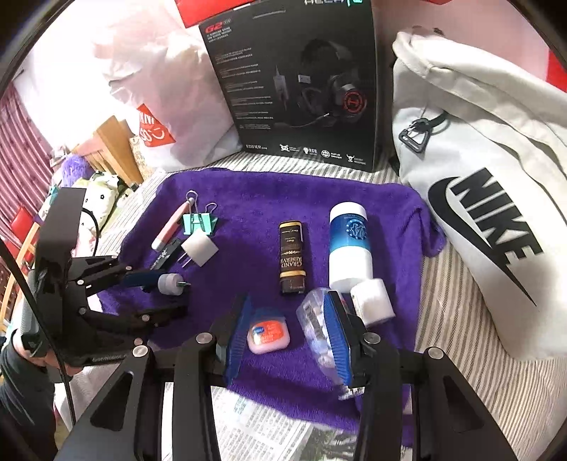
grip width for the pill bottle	3.3 cm
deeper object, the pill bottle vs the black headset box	the black headset box
